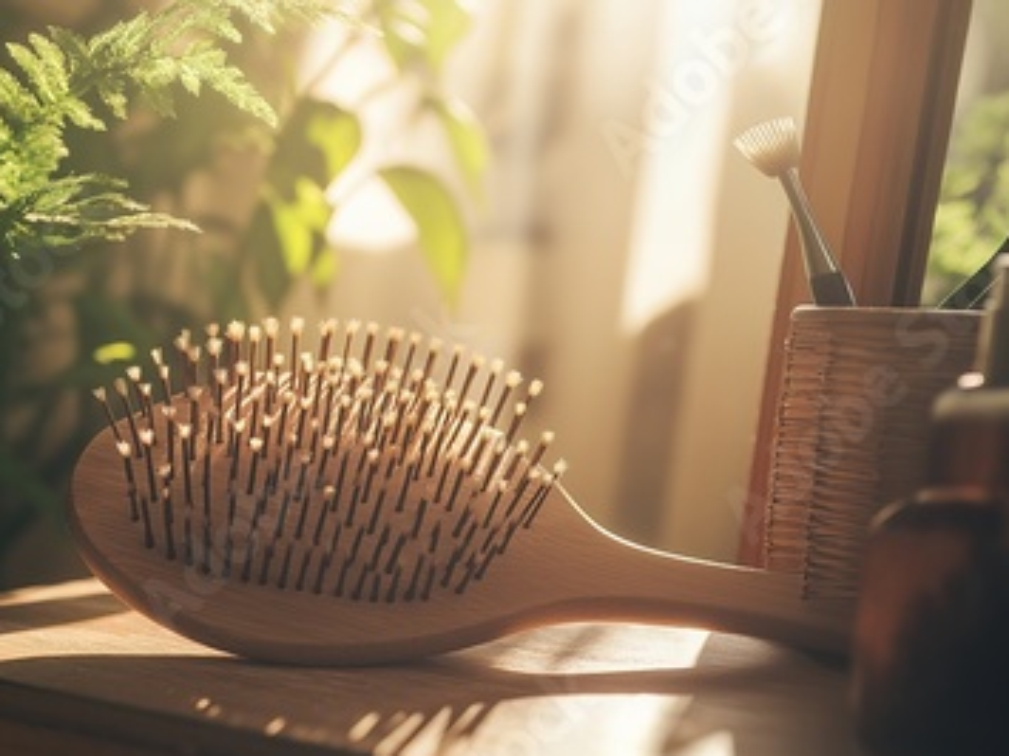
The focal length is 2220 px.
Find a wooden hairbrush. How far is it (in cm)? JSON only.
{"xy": [370, 510], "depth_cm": 64.2}
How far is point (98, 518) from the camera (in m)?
0.647
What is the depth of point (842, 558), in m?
0.644
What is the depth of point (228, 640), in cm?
62.3
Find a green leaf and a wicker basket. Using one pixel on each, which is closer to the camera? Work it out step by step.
Green leaf: pixel (433, 225), depth ~ 89.1 cm
Wicker basket: pixel (854, 430), depth ~ 63.8 cm
Comparison: 63.8 < 89.1
Closer: wicker basket
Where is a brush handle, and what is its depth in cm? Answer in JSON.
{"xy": [669, 586], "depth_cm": 63.7}
